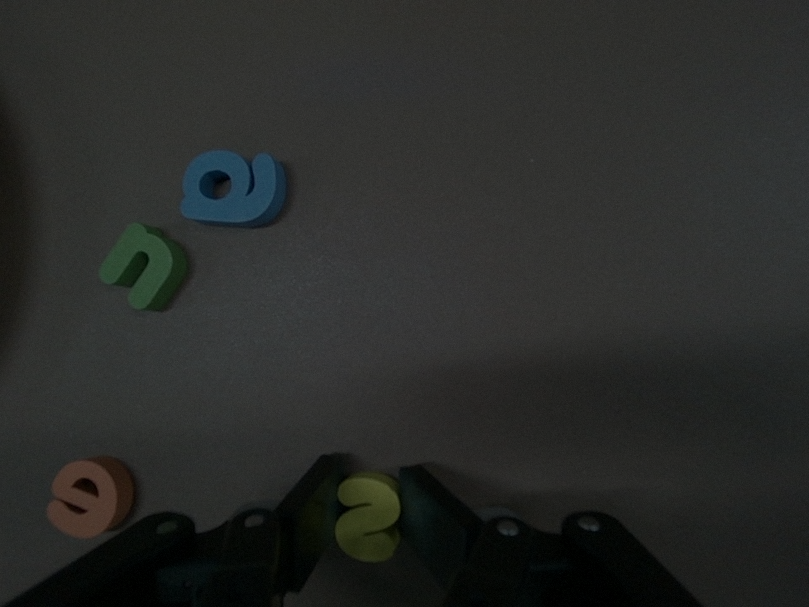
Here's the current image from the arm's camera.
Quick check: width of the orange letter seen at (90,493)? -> about 0.029 meters
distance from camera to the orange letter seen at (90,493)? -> about 0.163 meters
